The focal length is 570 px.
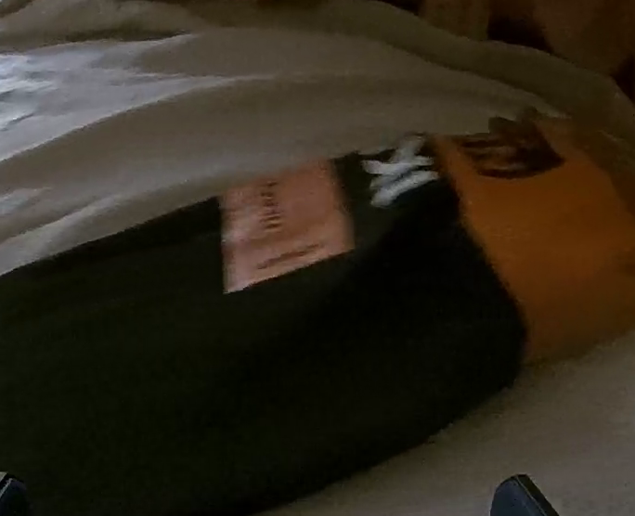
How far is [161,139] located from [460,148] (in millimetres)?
123

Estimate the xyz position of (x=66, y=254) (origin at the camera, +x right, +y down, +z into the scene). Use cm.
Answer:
(-9.3, -0.3, 19.7)

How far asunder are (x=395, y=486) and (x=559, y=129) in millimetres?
119

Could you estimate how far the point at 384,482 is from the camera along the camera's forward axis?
0.122m

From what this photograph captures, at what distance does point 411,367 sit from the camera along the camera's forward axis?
135 mm

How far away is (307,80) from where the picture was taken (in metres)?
0.224

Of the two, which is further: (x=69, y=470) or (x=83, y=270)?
(x=83, y=270)

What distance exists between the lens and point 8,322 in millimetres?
182

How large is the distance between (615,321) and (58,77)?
30.9 centimetres

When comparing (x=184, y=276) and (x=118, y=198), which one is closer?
(x=184, y=276)

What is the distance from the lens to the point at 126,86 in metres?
0.261

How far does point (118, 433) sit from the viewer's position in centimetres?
14.1

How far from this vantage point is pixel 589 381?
0.126m

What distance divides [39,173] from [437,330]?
196 mm

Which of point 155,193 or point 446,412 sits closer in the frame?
point 446,412

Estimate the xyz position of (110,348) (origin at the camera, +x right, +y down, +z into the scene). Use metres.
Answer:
(-0.062, 0.027, 0.163)

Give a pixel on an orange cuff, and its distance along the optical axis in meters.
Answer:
(572, 262), 0.130 meters

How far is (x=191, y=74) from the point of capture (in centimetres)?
24.9
